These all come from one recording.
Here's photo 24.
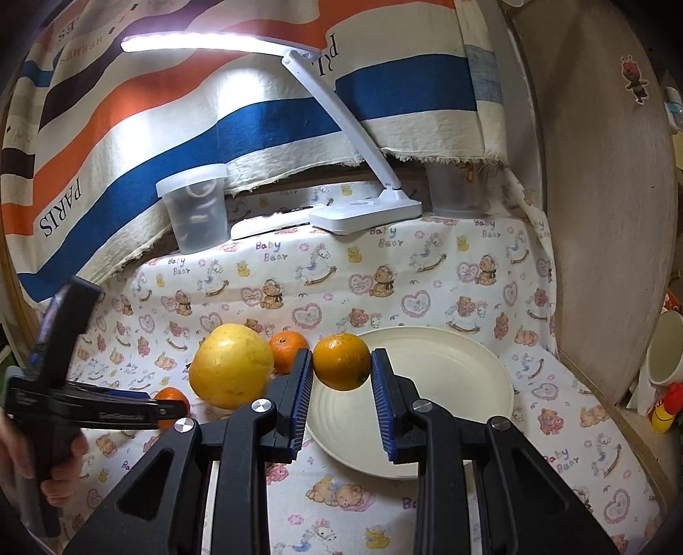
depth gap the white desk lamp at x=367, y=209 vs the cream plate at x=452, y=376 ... 0.05m.
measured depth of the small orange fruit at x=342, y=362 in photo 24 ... 0.11m.
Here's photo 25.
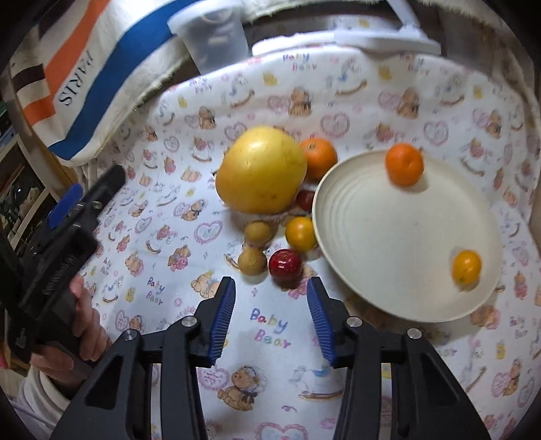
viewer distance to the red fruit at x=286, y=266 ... 0.15m.
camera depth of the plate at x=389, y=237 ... 0.16m.
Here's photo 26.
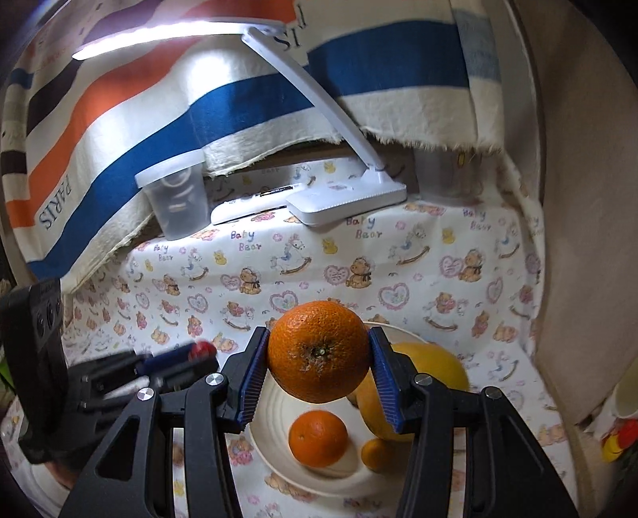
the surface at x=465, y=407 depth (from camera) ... 0.06m.
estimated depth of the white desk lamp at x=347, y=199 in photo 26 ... 0.24m.
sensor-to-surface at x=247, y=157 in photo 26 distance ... 0.27m.
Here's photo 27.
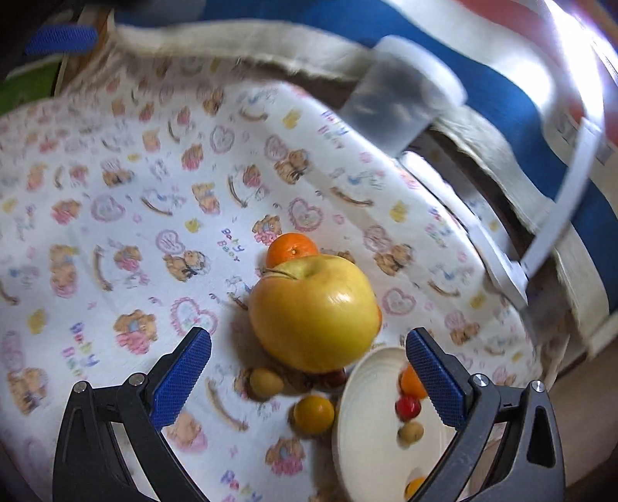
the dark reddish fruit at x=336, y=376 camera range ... 0.17m.
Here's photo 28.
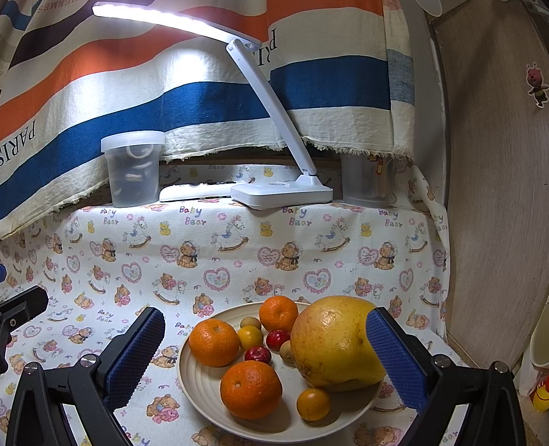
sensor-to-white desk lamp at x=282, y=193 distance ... 0.29m.
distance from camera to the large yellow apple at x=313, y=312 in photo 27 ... 0.13m.
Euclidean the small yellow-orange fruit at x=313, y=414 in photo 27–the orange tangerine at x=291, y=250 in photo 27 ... 0.14m.
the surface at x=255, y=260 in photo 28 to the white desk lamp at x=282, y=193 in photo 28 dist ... 0.09m.
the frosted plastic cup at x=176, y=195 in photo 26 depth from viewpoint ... 0.26m.
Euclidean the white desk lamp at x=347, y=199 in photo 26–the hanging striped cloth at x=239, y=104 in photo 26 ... 0.18m.
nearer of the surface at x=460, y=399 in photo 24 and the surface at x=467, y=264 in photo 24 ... The surface at x=460, y=399 in photo 24.
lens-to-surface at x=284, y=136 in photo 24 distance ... 0.30m.
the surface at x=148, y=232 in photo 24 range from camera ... 0.29m.
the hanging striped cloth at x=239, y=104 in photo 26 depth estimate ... 0.23m.
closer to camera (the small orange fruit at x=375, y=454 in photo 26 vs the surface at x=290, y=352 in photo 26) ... The surface at x=290, y=352 in photo 26.
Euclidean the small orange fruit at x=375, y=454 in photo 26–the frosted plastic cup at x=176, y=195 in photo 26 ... 0.35m.
